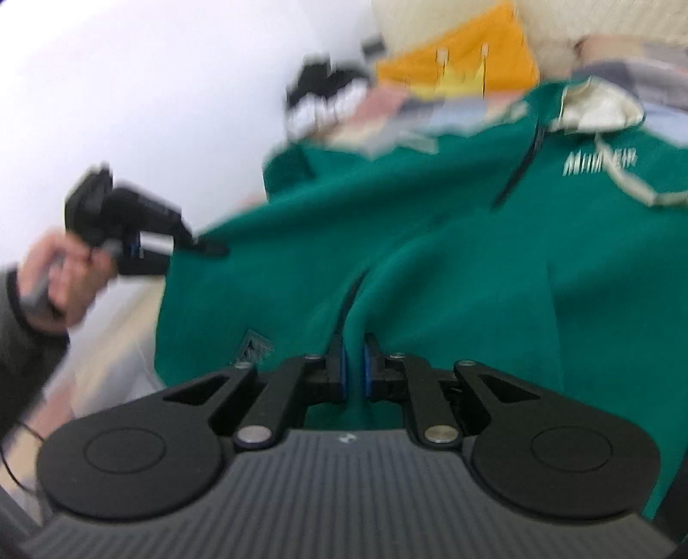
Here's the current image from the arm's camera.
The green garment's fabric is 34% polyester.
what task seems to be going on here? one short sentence A green garment is being held and spread out, possibly to fold it.
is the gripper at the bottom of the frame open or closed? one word Closed
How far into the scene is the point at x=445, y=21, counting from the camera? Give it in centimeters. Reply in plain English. Around 89.7 cm.
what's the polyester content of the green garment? 34% polyester
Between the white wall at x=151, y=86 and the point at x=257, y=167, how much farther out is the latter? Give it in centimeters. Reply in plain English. The point at x=257, y=167 is farther by 42.1 cm.
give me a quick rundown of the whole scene A green garment with white lettering is stretched out over a bed with a patchwork-looking cover and an orange pillow at the back. The gripper in the foreground is pinching the fabric, and a hand on the left holds a dark tool up to another part of it. A plain white wall is behind on the left.
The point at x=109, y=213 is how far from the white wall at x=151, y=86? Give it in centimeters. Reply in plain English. My estimate is 112.1 cm.
